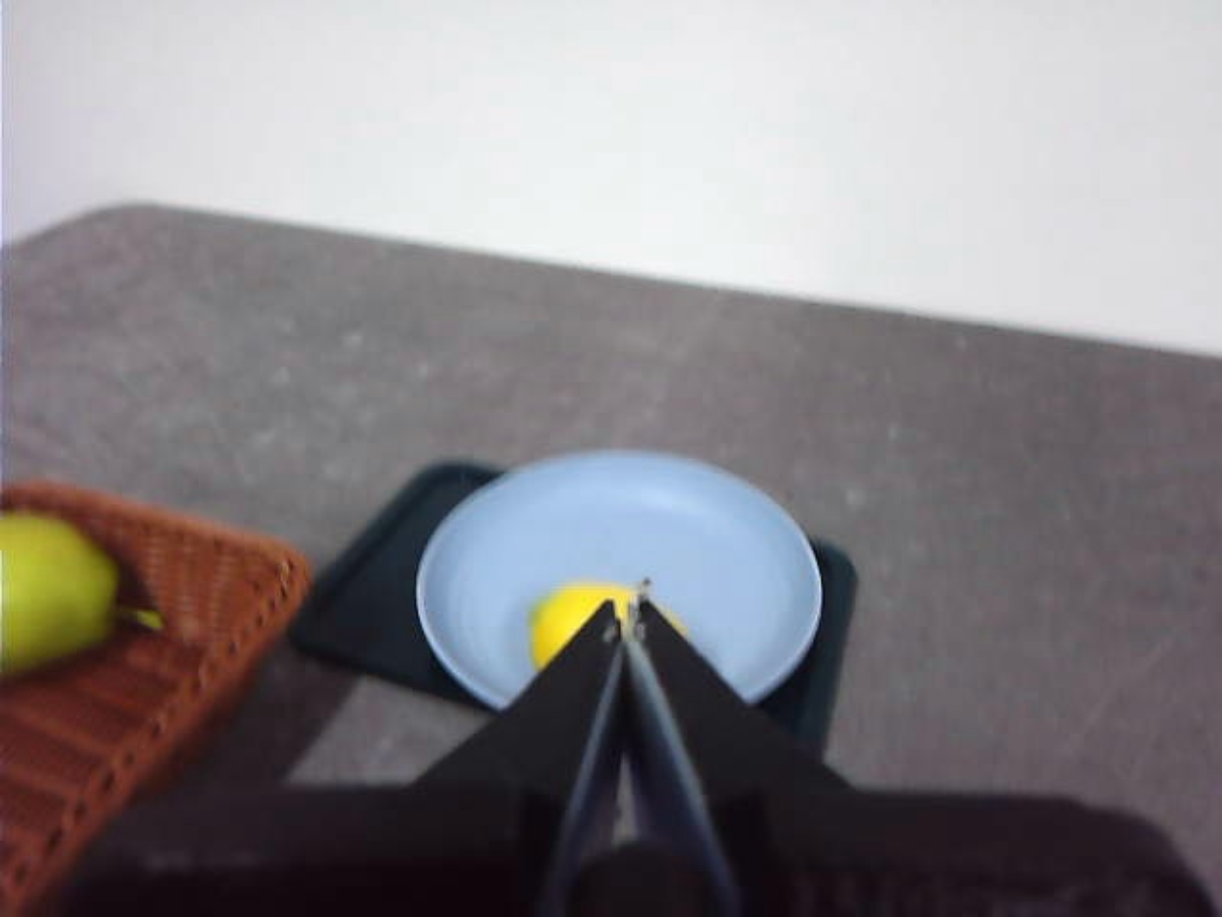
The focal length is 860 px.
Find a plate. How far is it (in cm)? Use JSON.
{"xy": [652, 526], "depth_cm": 48.8}
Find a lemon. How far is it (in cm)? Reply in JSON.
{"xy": [566, 614], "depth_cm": 37.3}
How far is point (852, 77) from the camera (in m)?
0.661
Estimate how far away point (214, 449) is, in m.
0.567
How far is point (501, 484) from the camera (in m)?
0.484
